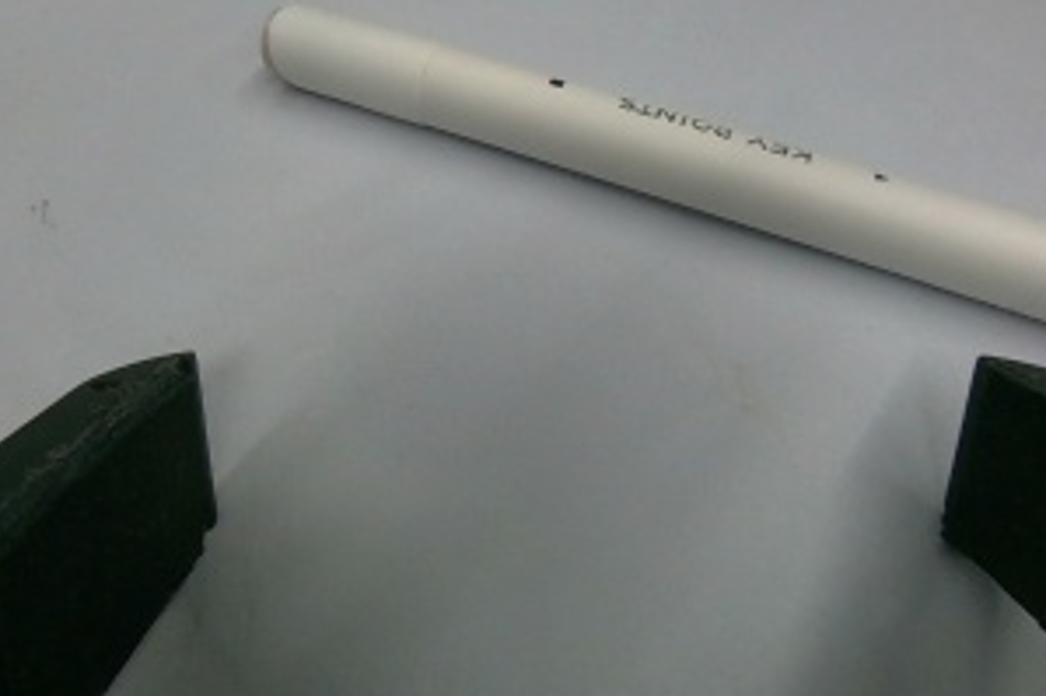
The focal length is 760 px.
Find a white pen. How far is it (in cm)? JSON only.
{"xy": [746, 180], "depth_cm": 11.0}
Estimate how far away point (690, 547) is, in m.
0.097
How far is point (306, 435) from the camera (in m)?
0.104
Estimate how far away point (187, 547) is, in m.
0.080
